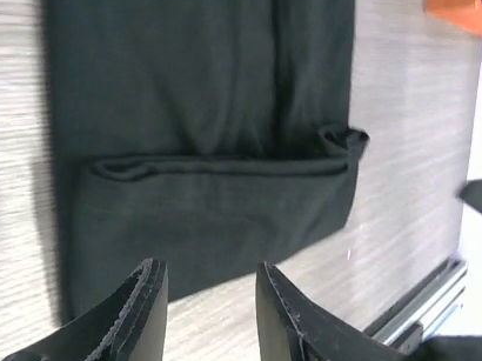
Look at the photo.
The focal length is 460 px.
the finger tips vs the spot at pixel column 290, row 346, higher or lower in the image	Higher.
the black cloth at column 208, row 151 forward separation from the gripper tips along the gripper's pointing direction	10.5 centimetres.
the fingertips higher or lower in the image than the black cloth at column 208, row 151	Lower.
